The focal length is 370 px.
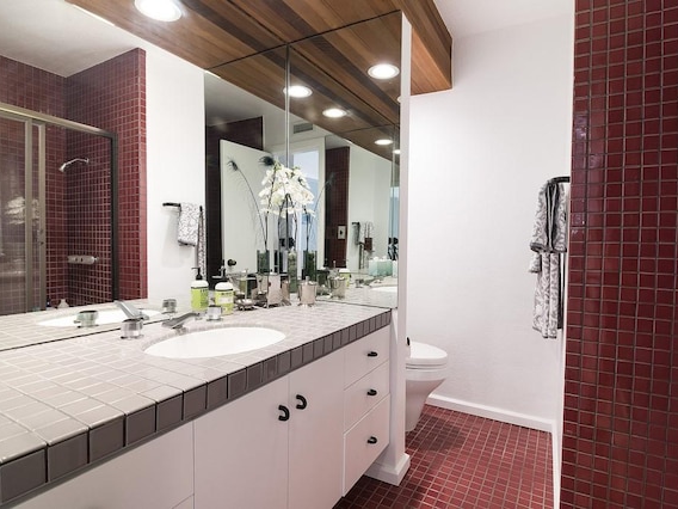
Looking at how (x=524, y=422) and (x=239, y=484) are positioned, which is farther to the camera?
(x=524, y=422)

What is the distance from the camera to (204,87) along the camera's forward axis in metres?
1.63

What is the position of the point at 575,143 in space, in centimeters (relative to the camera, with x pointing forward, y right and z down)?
(131, 85, -40)

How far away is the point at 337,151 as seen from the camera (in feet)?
7.09

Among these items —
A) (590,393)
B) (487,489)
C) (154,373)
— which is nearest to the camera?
(154,373)

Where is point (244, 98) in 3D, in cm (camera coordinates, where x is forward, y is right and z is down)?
(183, -46, -76)

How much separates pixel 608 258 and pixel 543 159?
1.27m

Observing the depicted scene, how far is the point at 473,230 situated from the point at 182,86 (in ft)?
6.37

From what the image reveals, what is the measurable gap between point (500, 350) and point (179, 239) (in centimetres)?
212

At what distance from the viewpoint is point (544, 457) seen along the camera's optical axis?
2.08 metres

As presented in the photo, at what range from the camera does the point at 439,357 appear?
2.18 m

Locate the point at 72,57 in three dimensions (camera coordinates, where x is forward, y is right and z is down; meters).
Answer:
(1.15, -0.80, -0.59)

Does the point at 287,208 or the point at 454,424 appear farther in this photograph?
the point at 454,424

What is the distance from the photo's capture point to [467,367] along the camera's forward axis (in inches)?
104

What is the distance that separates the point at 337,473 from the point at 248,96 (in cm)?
173

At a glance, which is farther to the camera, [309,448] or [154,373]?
[309,448]

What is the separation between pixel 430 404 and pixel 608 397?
5.37 feet

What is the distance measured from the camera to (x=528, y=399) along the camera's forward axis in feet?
7.97

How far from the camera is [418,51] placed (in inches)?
84.0

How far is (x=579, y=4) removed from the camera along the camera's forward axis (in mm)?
1287

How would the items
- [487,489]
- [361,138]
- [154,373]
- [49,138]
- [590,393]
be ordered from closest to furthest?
[154,373], [49,138], [590,393], [487,489], [361,138]

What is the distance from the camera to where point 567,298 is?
4.39 ft

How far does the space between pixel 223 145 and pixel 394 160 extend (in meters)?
0.88
